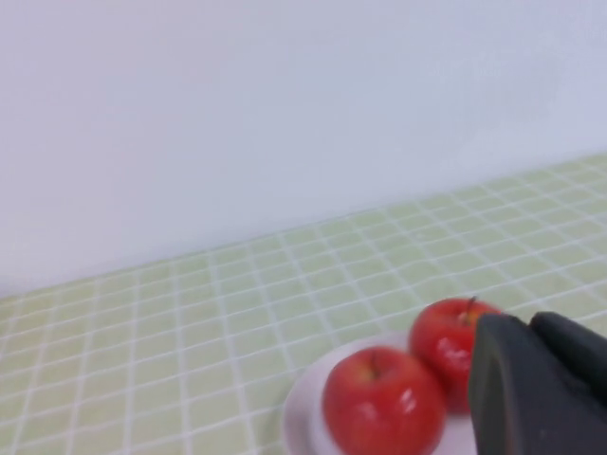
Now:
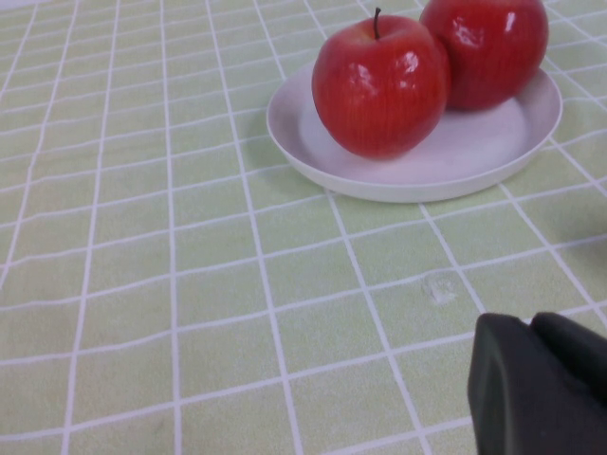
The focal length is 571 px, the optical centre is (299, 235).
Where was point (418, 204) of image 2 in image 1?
out of view
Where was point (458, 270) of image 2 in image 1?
out of view
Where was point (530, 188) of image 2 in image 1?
out of view
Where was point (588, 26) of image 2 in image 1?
[559, 306]
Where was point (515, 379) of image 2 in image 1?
on the gripper
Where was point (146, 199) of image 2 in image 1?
out of view
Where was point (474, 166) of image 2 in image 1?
out of view
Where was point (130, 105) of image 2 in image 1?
[152, 406]
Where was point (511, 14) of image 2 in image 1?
hidden
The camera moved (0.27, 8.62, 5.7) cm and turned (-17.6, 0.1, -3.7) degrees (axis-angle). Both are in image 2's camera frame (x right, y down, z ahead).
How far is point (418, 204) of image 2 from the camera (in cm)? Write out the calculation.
Match in image 1: out of view, so can't triangulate
Depth by eye ≈ 32.6 cm
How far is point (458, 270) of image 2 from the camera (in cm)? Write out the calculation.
Match in image 1: out of view, so can't triangulate
Depth by eye ≈ 28.6 cm
